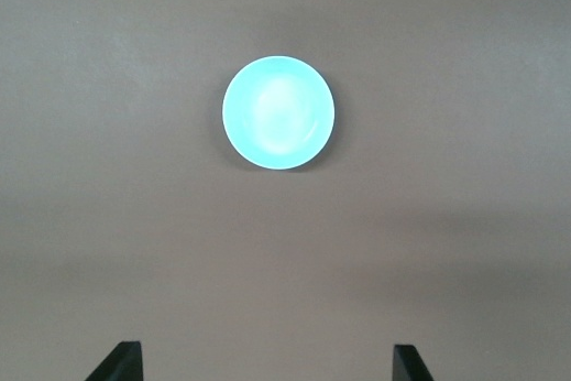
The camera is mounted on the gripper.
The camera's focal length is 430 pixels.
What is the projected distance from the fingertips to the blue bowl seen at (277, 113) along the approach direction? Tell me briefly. Estimated 0.337 m.
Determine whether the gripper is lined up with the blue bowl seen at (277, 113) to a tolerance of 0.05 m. no
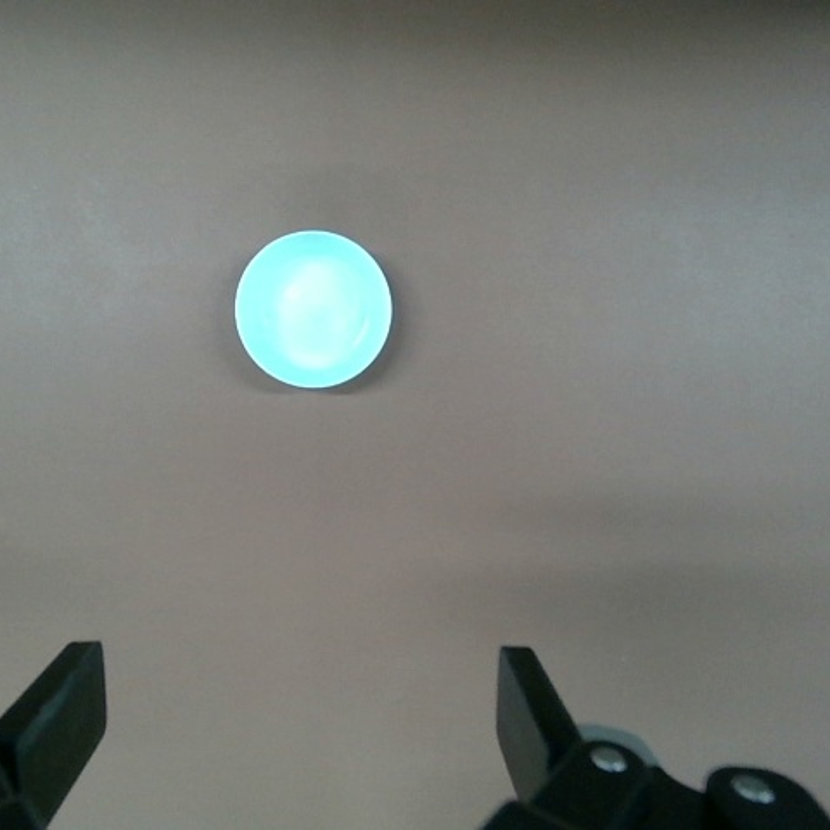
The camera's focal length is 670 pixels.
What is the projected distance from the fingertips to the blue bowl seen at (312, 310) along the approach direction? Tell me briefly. Estimated 0.394 m.
